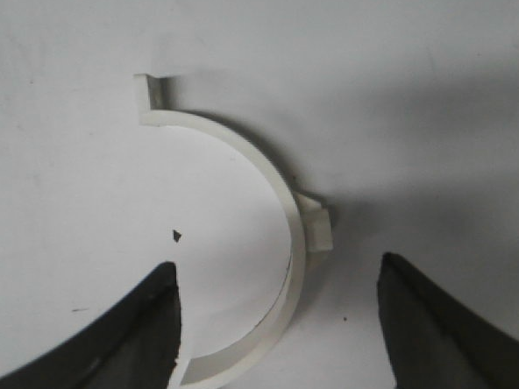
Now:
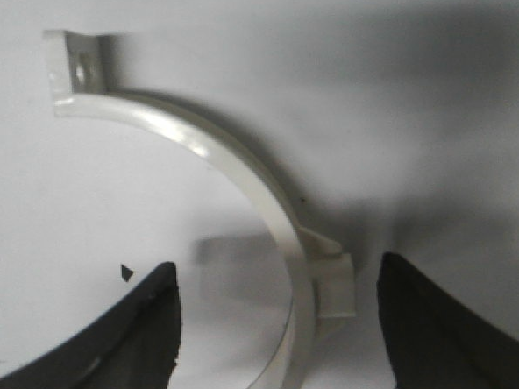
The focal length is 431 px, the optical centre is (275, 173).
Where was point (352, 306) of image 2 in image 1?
[330, 241]
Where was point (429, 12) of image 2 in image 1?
[366, 54]
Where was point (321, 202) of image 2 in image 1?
[307, 179]
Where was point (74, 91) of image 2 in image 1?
[152, 109]
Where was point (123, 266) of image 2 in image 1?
[174, 231]
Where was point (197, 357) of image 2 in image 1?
[227, 294]
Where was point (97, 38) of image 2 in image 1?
[159, 80]
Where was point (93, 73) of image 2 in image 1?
[158, 100]
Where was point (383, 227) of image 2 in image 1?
[349, 194]
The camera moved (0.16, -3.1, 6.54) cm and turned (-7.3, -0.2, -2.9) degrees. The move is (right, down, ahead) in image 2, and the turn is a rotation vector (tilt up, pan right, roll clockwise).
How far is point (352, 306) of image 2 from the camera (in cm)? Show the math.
Same point in image 1: (330, 241)
Lens distortion: small
Corrected for the turn = (330, 241) rotated by (7.3, 0.2, 2.9) degrees = (329, 188)
Shift in y = 188 - 306 = -118 px
Pixels from centre = 188 - 173 = 15 px
Depth = (focal length * move down - pixels from centre * move ahead) / shift = (431 * (-3.1) - 15 * 6.54) / (-118) = (-1336.1 - 98.1) / (-118) = -1434.2 / (-118) = 12.2 cm
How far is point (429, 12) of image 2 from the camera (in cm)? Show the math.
Same point in image 1: (366, 54)
Lens distortion: small
Corrected for the turn = (366, 54) rotated by (7.3, 0.2, 2.9) degrees = (379, -3)
Shift in x = 379 - 429 = -50 px
Pixels from centre = 379 - 275 = 104 px
Depth = (focal length * move right - pixels from centre * move ahead) / shift = (431 * 0.16 - 104 * 6.54) / (-50) = (68.96 - 680.16) / (-50) = -611.2 / (-50) = 12.2 cm
